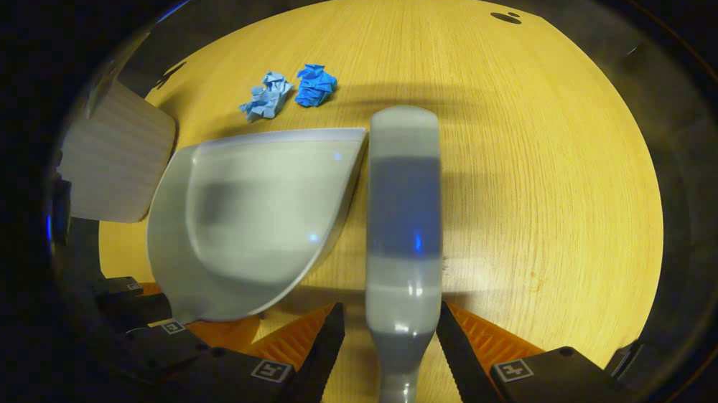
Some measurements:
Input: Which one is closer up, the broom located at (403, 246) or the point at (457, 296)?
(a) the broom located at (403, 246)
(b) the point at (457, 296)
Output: a
